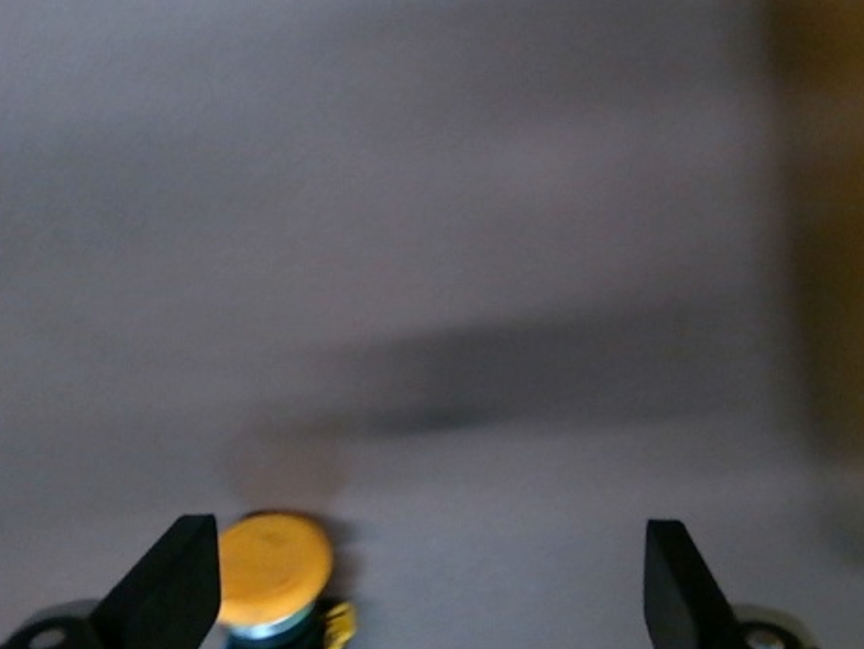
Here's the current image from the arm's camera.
What distance is the round yellow-orange cap from the robot's fingertips? (in millimeters) Use a full sentence. Answer: The round yellow-orange cap is located 78 mm from the end effector's fingertips.
